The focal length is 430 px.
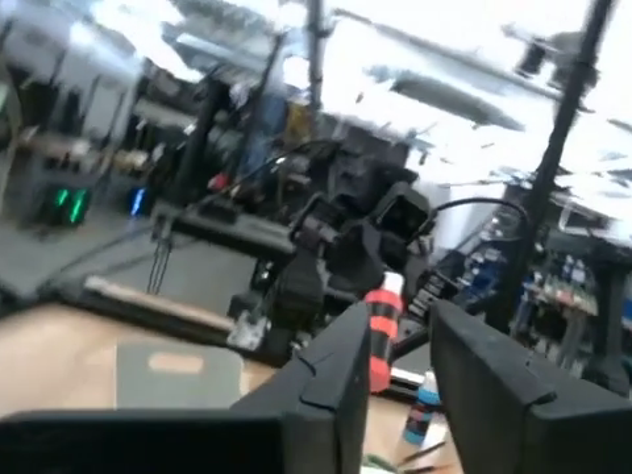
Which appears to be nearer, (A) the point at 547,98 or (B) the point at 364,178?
(B) the point at 364,178

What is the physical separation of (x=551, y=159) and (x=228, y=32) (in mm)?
4422

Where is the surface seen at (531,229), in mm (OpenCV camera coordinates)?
(372, -12, 701)

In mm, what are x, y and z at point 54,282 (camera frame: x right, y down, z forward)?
(-448, 79, 779)

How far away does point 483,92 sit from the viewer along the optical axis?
163.76 inches

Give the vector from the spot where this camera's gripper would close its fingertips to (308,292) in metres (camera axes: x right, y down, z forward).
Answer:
(-0.032, 0.076, 0.633)

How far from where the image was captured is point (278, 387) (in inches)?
2.53

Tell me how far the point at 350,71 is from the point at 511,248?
164.01 inches

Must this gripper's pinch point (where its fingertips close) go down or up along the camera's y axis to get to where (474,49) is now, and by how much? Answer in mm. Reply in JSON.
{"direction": "up", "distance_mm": 1806}

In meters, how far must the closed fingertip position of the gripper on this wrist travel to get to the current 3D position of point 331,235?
0.318

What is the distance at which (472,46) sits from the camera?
389.3 cm

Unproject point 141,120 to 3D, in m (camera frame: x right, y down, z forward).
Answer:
(-2.019, -1.360, 5.207)

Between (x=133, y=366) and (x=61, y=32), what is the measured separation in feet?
17.339

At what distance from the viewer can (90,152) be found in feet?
16.566

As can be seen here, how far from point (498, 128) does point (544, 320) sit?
206.1cm

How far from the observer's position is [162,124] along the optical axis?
5.199 meters

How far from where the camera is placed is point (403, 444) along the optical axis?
0.591 metres

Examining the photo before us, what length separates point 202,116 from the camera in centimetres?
126.6

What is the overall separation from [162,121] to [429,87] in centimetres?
309.1

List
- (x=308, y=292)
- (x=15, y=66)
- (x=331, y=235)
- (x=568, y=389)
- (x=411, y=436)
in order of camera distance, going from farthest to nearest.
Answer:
(x=15, y=66)
(x=308, y=292)
(x=411, y=436)
(x=331, y=235)
(x=568, y=389)

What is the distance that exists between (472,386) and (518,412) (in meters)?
0.017

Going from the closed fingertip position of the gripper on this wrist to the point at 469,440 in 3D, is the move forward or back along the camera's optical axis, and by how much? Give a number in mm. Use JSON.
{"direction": "back", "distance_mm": 30}

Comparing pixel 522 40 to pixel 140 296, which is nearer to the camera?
pixel 140 296

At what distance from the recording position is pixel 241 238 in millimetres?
1273

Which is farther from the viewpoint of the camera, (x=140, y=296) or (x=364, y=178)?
(x=140, y=296)

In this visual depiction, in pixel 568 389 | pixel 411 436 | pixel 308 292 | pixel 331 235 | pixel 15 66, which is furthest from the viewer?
pixel 15 66

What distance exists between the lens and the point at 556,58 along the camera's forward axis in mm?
3612
